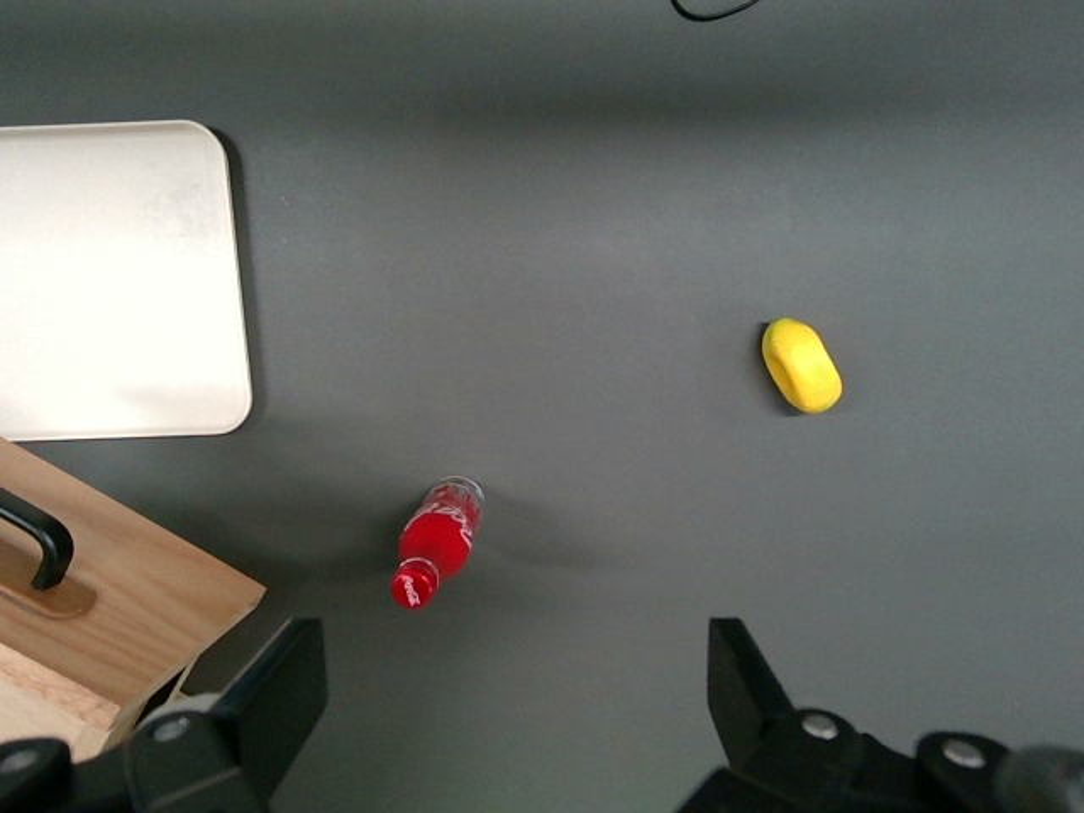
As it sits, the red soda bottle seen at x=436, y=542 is 194 millimeters tall.
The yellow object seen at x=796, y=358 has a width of 50 millimeters.
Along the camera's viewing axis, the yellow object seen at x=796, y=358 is 536 millimeters out.
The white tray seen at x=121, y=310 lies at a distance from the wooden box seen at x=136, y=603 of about 331 millimeters.
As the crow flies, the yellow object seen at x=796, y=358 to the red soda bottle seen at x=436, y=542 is 323 millimeters.
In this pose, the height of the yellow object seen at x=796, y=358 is 53 millimeters.
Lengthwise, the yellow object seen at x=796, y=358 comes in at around 86 millimeters.
